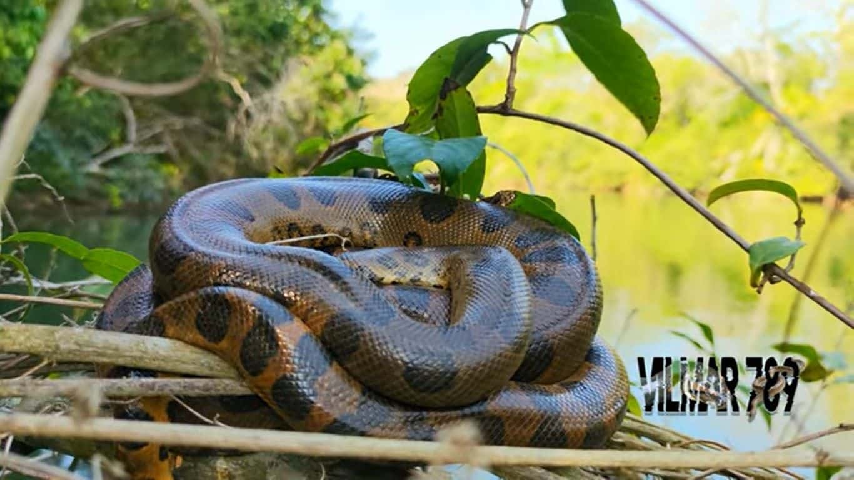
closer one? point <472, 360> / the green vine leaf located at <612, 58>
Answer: For point <472, 360> versus the green vine leaf located at <612, 58>, closer to the camera is point <472, 360>.
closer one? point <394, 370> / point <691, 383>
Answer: For point <394, 370> versus point <691, 383>, closer to the camera is point <394, 370>.
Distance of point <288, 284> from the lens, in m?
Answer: From the viewpoint of this photo, point <288, 284> is 1.002 metres away.
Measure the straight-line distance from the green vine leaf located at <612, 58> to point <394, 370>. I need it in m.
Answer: A string stretched from the green vine leaf located at <612, 58> to point <394, 370> would measure 0.440 metres.
